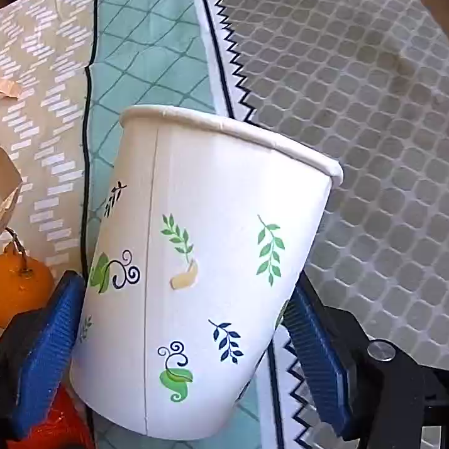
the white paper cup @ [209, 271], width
Close to 5.1 centimetres.
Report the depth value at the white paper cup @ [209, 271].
Roughly 8.6 centimetres.
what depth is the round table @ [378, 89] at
Roughly 16.8 centimetres from the viewpoint.
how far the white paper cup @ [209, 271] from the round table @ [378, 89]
I'd say 13.8 centimetres.
